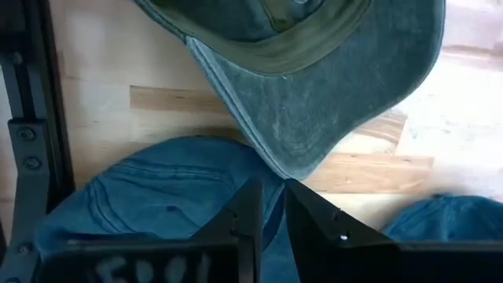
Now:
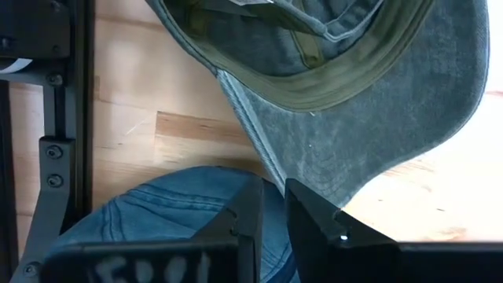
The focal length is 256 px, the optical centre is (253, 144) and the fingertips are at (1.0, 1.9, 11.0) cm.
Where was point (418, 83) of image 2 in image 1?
[382, 41]
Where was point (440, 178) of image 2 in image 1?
[405, 131]
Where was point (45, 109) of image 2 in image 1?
[8, 90]
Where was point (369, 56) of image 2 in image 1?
[336, 16]
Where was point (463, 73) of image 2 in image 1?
[422, 29]
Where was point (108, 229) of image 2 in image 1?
[94, 204]
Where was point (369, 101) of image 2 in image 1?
[338, 61]
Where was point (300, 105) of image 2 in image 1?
[271, 69]
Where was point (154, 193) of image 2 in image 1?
[136, 167]
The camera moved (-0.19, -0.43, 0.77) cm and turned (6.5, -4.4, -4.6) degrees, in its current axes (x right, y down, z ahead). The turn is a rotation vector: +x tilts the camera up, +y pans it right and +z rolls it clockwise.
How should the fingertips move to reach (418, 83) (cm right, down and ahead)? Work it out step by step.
In image 1: (382, 41)
Lens distortion: small
With the camera's turn undone = (382, 41) rotated by (-6.5, 4.4, 4.6) degrees = (409, 81)
Shift in x = 409 − 418 = -9 px, too small to triangulate
Depth by eye ≈ 19.0 cm
Right of the camera ≈ 12.4 cm
Down from the camera ≈ -4.6 cm
Offset = (right, down, depth) − fingertips = (12.4, -4.6, 19.0) − (1.0, 1.9, 11.0) = (11.4, -6.5, 8.0) cm
Would closing now pinch that exact spot? no
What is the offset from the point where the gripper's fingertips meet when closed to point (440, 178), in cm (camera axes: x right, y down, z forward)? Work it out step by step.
In image 1: (405, 131)
Lens distortion: small
With the camera's turn undone = (405, 131) rotated by (-6.5, 4.4, 4.6) degrees = (433, 174)
Shift in x = 433 − 440 = -7 px, too small to triangulate
Depth by eye ≈ 26.0 cm
Right of the camera ≈ 19.3 cm
Down from the camera ≈ 3.6 cm
Offset = (right, down, depth) − fingertips = (19.3, 3.6, 26.0) − (1.0, 1.9, 11.0) = (18.3, 1.7, 15.0) cm
Would closing now pinch that exact spot? no
